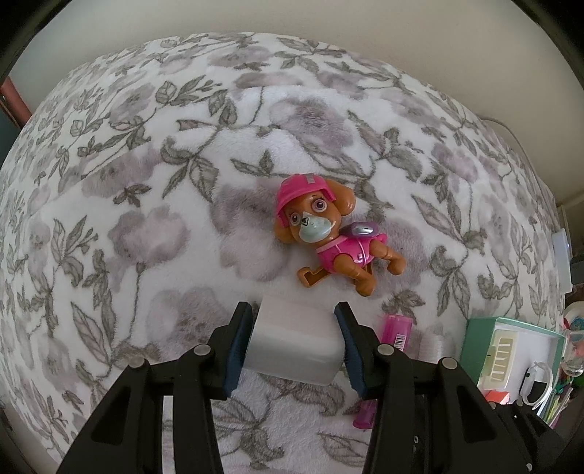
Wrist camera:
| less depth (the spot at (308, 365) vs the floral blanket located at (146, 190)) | The spot at (308, 365) |
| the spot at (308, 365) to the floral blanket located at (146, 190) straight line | 15.9 centimeters |
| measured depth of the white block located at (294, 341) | 9.0 centimeters |
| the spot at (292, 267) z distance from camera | 13.7 centimeters |
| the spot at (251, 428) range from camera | 10.9 centimeters |
